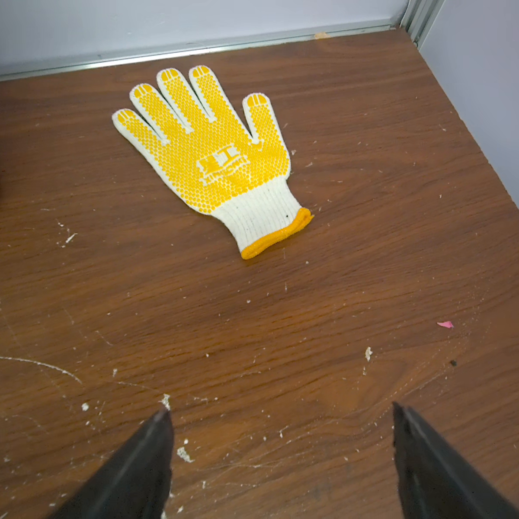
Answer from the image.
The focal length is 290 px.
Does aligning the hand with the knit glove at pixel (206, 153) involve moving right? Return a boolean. False
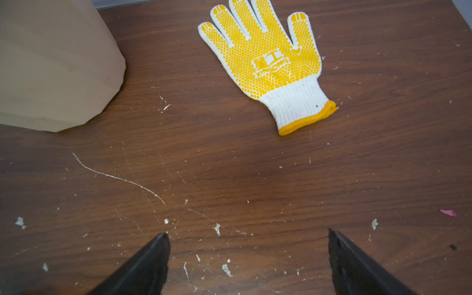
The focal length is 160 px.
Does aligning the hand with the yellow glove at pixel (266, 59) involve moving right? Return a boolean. True
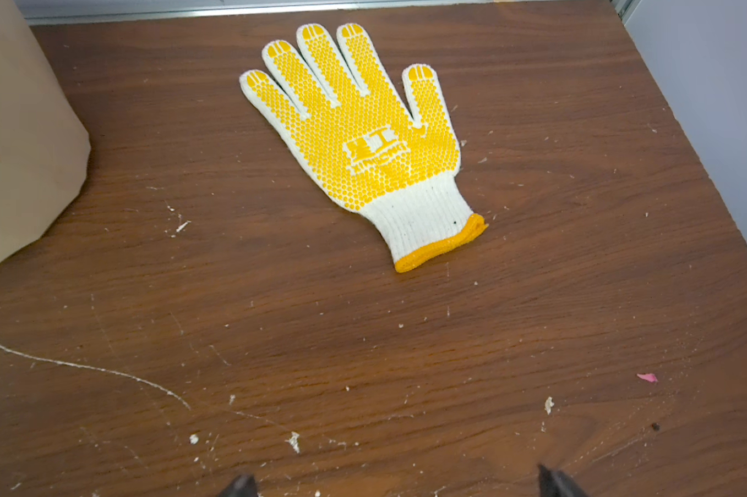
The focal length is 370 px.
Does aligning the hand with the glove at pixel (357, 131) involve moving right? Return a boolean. False
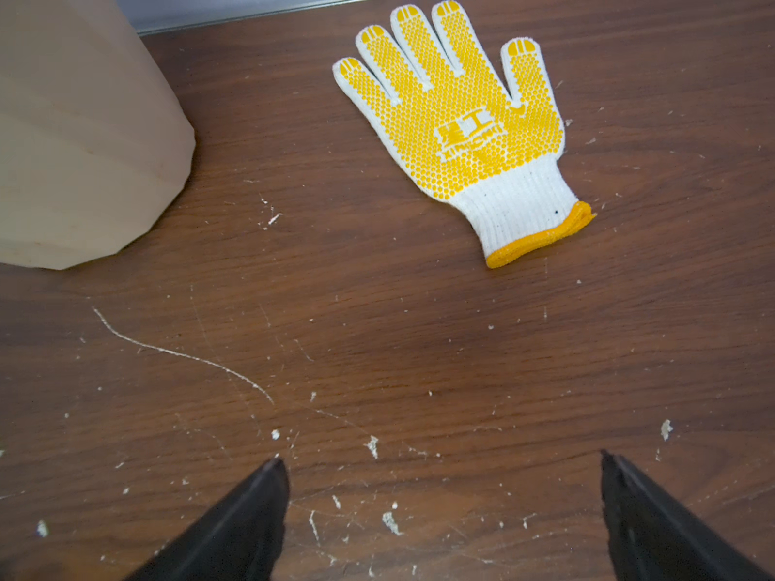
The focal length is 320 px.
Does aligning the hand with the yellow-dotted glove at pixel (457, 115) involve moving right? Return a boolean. True
